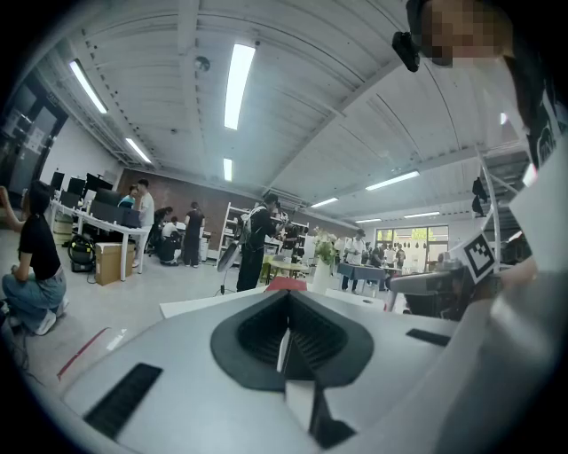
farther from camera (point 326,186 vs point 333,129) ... point 326,186
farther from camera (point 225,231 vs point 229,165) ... point 225,231
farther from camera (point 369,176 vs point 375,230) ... point 375,230
